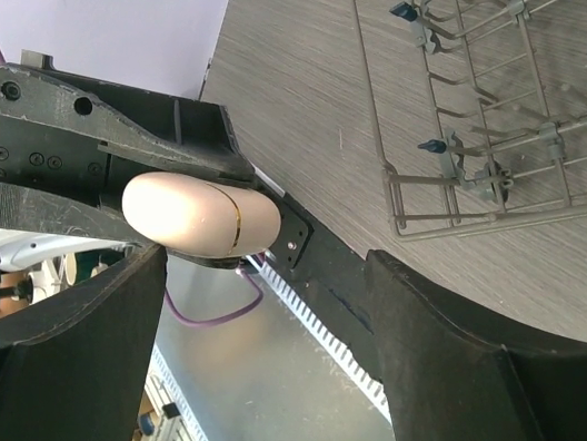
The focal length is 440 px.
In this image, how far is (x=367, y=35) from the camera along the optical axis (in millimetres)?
473

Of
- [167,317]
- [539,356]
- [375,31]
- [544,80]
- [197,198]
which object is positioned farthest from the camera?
[167,317]

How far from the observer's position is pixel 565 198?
329mm

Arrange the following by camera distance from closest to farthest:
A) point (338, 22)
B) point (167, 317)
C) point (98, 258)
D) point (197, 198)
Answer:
point (197, 198) → point (338, 22) → point (167, 317) → point (98, 258)

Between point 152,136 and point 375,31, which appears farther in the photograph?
point 375,31

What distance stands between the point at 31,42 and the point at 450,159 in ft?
1.952

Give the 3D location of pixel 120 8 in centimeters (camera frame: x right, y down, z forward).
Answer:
(-26.3, -32.2, 63.6)

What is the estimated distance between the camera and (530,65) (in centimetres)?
33.5

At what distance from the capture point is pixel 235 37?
647 mm

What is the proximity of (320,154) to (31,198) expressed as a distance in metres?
0.383

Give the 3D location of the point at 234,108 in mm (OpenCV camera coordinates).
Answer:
(-91, -171, 658)

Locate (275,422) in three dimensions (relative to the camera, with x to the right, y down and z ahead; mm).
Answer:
(-26, 282, 614)

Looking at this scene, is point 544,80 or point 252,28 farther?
point 252,28

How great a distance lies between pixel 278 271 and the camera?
0.592 metres

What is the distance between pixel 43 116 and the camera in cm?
17.6

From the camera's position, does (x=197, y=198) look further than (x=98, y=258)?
No

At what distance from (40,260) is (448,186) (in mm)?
430

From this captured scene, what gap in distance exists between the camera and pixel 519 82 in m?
0.362

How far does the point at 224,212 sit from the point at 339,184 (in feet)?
1.255

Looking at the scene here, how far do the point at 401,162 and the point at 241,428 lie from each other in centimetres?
48.0

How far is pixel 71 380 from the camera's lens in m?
0.079

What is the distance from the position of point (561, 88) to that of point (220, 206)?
1.024ft

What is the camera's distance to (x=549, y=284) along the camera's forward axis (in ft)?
1.170
